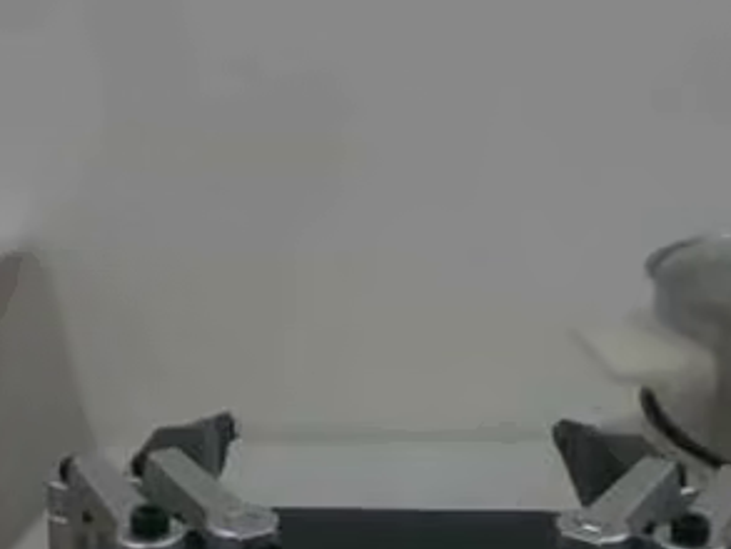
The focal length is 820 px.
- distance camera point (x=582, y=213)
- 719 mm.
- Depth of point (x=111, y=373) from the viewer?
- 786 mm.
- Can you tell how far point (x=457, y=450) is from the camera?
- 745 mm.
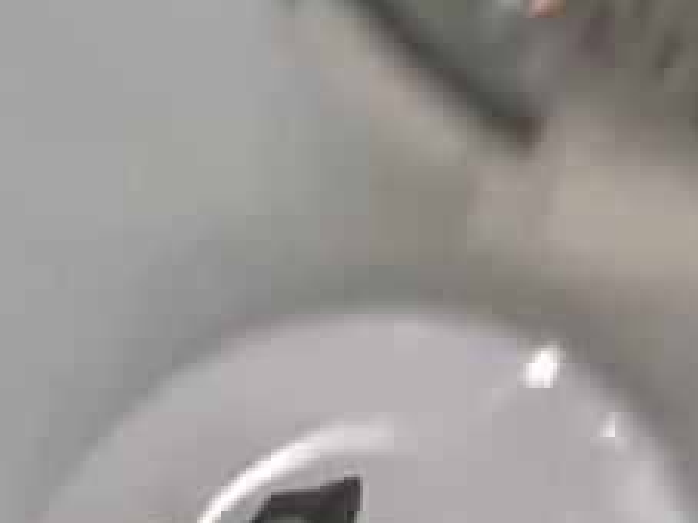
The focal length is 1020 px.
- distance camera point (x=358, y=324)
- 439 mm.
- Depth of point (x=7, y=429) from the viewer?
- 440 mm.
- Can you tell how far point (x=265, y=173) is from the camera?
- 459 mm.
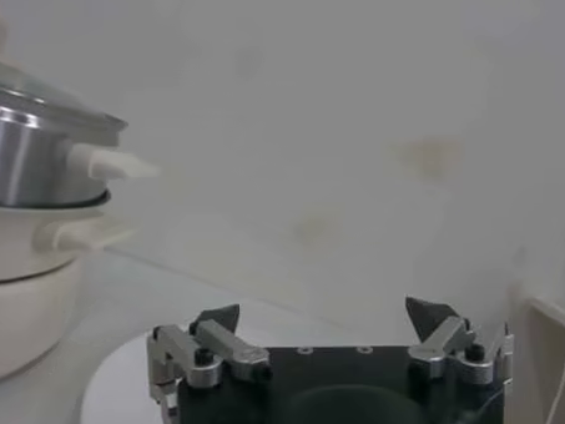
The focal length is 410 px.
- distance camera point (x=556, y=31)
- 625 mm.
- Depth of point (x=554, y=332) from the viewer?
- 588 mm.
- Can you tell how far point (x=127, y=327) is from the camera?
- 469 mm.
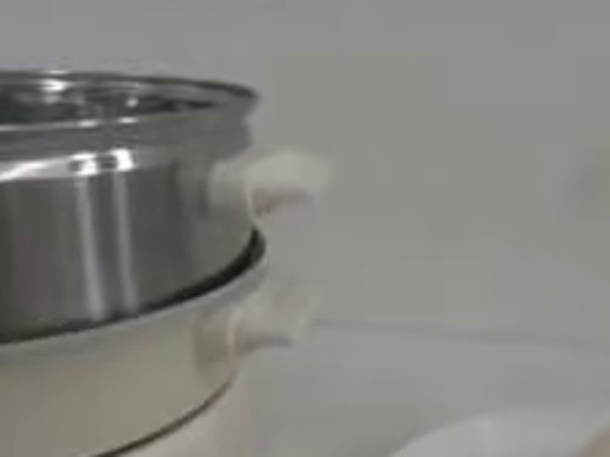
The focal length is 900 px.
- distance camera point (x=300, y=77)
- 728 mm.
- Depth of point (x=281, y=409) from the viewer?
- 602 mm.
- Can you tell how far point (x=306, y=398) is from the camera?
- 622 mm.
